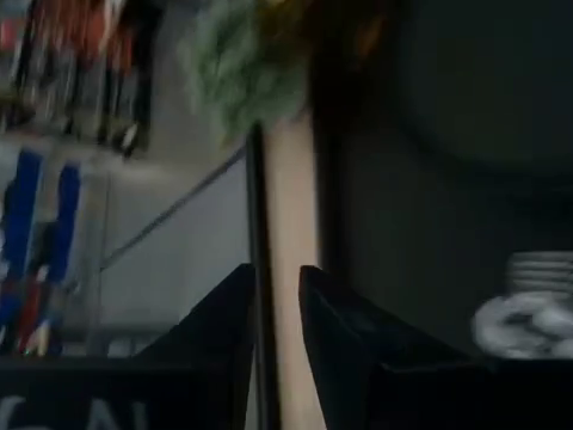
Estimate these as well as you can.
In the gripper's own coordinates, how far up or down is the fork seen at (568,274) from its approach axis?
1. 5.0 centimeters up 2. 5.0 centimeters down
2.
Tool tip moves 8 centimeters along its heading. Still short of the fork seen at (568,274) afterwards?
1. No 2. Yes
2.
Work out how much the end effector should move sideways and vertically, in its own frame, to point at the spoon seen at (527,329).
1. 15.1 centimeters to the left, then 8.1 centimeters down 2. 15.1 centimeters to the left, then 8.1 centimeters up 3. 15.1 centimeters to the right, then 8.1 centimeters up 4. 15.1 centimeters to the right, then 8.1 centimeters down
4.
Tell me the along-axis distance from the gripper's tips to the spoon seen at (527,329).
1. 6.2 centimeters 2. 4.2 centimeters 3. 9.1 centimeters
3.
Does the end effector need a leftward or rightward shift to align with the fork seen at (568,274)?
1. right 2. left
1.
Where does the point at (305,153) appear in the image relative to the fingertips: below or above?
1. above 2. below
1.
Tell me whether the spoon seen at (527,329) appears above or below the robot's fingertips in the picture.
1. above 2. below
2.
